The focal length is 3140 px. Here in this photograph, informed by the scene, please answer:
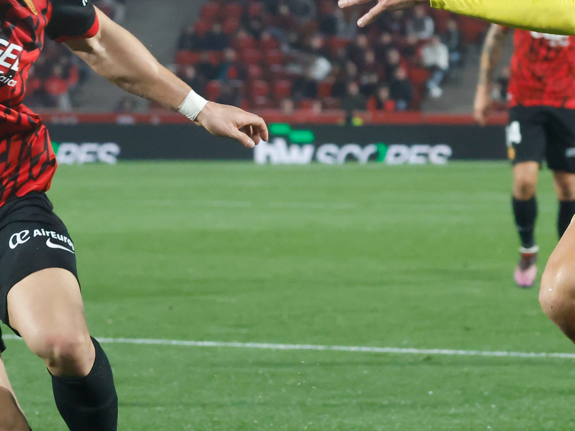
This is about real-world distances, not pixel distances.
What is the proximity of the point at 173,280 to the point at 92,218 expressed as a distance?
10.5m

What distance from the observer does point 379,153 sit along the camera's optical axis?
52.5 m

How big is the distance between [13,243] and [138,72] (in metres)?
1.24

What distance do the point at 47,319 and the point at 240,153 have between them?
4717cm

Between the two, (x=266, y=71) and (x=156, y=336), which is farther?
(x=266, y=71)

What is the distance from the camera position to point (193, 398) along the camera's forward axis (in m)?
13.9

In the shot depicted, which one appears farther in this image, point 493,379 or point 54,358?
point 493,379

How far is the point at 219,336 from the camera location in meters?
17.7

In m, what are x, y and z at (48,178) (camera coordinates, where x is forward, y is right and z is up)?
(8.91, -0.67, 0.10)

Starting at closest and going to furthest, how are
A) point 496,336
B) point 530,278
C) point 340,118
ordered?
point 496,336 < point 530,278 < point 340,118

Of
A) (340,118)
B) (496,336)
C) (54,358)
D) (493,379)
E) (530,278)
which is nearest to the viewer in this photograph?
(54,358)

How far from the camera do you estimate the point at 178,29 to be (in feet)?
210

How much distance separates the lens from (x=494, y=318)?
62.5 ft

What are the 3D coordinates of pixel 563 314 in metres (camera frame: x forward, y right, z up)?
(8.15, 0.72, -0.26)

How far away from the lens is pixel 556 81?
916 inches

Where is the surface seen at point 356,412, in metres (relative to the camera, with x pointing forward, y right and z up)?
(13.18, 0.29, -0.82)

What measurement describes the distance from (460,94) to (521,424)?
4650cm

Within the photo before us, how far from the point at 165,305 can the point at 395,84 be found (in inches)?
1402

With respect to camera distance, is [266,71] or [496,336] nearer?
[496,336]

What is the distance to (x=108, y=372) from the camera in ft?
27.8

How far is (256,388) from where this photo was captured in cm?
1438

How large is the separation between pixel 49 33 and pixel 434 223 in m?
23.4

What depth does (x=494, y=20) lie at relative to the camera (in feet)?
23.9
